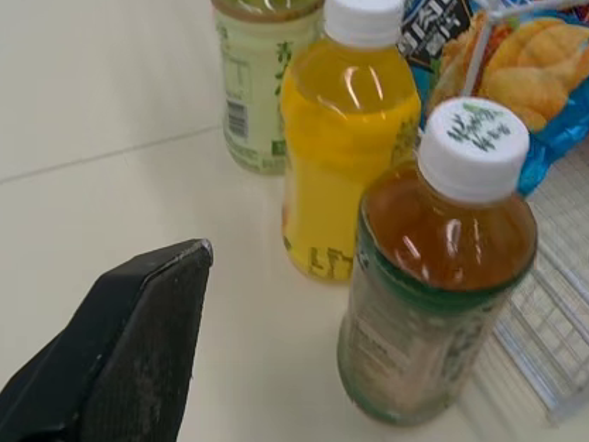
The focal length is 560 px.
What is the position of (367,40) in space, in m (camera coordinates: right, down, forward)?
(0.027, -0.067, 0.202)

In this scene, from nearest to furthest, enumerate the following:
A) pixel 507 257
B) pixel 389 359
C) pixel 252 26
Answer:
pixel 507 257 → pixel 389 359 → pixel 252 26

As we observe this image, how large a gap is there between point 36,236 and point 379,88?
21.9cm

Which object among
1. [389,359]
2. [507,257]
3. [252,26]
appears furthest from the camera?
[252,26]

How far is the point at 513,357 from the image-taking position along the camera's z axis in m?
0.271

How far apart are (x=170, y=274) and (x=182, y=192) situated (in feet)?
0.878

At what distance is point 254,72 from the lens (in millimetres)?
294

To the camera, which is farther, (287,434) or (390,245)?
(287,434)

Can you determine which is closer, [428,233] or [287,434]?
[428,233]

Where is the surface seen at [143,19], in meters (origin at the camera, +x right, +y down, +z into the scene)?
(-0.124, -0.166, 0.466)

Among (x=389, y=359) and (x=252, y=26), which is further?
(x=252, y=26)

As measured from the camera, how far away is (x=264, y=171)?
1.149 ft

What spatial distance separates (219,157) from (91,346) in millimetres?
304

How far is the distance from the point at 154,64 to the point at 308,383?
0.277m

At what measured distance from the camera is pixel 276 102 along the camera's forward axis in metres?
0.307

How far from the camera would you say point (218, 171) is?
0.357 metres

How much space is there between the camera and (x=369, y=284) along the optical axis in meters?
0.195

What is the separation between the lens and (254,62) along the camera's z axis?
29.0cm

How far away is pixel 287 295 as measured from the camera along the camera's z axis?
0.298m

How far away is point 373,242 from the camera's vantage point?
0.598 ft

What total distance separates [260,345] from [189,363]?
7.49 inches

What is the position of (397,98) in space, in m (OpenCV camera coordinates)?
(0.041, -0.049, 0.217)

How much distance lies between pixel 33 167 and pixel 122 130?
0.191 feet
